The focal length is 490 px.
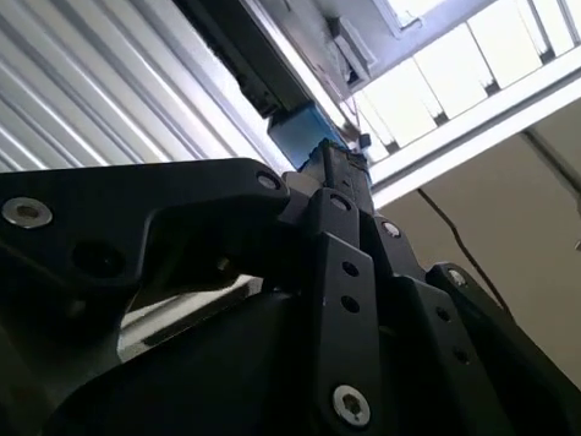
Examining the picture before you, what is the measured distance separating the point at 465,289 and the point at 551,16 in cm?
26.0

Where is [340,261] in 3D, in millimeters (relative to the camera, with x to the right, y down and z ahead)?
(10, 8, 95)

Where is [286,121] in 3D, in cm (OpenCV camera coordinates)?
(-0.1, -3.4, 17.0)

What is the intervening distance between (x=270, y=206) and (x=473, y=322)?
0.050 meters

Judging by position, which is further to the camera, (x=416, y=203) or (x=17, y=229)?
(x=416, y=203)

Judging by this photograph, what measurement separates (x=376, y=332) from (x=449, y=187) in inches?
49.99

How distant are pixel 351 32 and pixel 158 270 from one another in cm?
23.8

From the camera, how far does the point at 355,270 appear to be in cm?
9.6

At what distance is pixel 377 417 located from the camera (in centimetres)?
6.6

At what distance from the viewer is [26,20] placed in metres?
0.310

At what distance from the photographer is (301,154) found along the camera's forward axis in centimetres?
17.7

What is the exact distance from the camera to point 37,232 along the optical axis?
0.073m

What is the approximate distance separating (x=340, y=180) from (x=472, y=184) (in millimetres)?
1203

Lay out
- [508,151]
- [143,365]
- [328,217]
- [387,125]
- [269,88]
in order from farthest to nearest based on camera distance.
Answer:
[508,151] > [387,125] > [269,88] > [328,217] > [143,365]

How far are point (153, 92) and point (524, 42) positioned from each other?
250 millimetres

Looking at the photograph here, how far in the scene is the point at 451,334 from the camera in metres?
0.088

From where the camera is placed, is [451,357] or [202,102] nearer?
[451,357]

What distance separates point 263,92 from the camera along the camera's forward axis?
166mm

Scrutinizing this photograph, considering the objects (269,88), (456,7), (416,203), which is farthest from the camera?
(416,203)

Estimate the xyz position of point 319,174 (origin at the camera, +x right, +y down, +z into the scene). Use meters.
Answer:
(0.009, -0.013, 0.146)

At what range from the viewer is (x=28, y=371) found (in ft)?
0.219

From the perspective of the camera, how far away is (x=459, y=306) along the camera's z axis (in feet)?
0.349

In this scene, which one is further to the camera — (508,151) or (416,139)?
(508,151)
